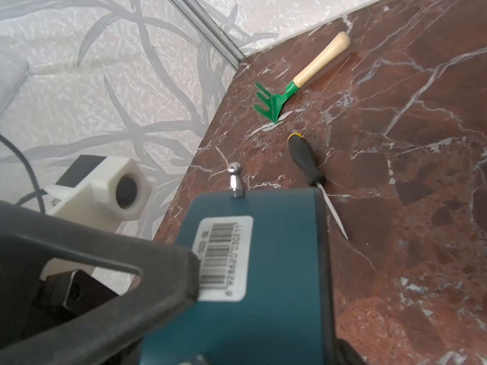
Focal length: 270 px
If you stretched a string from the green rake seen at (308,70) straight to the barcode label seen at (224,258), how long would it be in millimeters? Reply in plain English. The green rake seen at (308,70) and the barcode label seen at (224,258) are 383 mm apart.
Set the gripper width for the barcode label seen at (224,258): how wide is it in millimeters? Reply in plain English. To grasp the barcode label seen at (224,258), the gripper must open about 16 mm.
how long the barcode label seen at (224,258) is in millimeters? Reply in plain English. Measured along its longest side, the barcode label seen at (224,258) is about 27 mm.
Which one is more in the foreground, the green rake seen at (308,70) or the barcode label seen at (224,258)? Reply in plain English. Out of the green rake seen at (308,70) and the barcode label seen at (224,258), closest to the camera is the barcode label.
